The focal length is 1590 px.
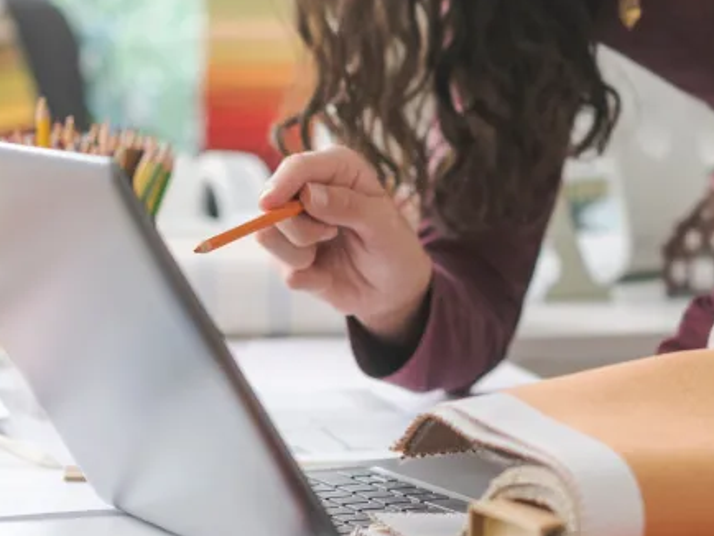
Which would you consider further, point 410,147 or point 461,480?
point 410,147

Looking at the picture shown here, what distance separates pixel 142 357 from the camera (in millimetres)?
667

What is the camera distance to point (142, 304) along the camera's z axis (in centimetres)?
63

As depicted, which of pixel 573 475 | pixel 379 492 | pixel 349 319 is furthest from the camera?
pixel 349 319

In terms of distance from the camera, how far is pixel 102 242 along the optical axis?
2.04ft

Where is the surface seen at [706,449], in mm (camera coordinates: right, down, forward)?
(134, 70, 612)

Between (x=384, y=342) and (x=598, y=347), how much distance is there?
0.39m

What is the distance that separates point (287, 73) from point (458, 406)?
2.22 m

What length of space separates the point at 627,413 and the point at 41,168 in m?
0.25

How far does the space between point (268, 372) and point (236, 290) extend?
0.49 ft

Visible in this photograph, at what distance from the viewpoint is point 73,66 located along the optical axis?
247cm

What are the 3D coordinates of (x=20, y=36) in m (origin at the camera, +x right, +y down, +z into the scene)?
(-0.52, -0.35, 2.44)

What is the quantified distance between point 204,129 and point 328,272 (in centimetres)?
174

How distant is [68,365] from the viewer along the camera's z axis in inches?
30.0

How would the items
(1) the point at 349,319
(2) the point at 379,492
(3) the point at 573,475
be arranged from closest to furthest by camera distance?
(3) the point at 573,475 < (2) the point at 379,492 < (1) the point at 349,319

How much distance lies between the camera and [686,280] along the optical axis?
1.73m

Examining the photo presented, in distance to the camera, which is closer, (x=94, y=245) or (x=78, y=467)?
(x=94, y=245)

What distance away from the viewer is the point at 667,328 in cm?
153

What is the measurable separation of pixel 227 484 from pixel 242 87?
2.19 meters

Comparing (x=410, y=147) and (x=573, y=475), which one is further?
(x=410, y=147)

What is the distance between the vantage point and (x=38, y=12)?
2480mm

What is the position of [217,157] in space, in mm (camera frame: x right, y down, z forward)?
(-169, -135, 1938)

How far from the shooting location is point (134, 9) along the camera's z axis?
3.32 metres
